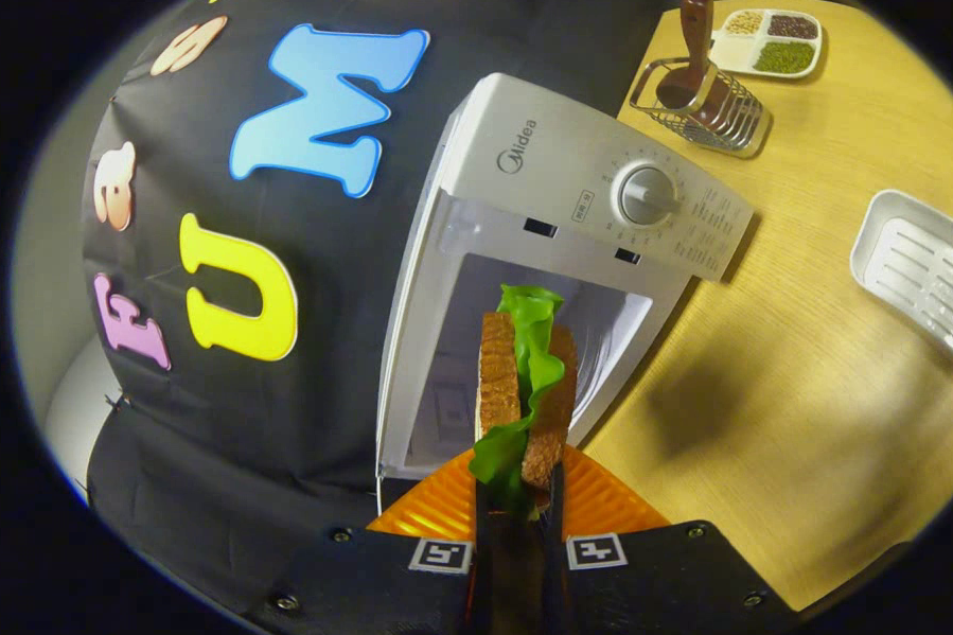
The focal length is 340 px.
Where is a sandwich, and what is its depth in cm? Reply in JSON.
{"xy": [526, 355], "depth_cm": 13.2}
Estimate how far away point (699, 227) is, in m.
0.214
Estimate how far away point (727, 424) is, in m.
0.241
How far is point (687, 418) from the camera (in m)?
0.287
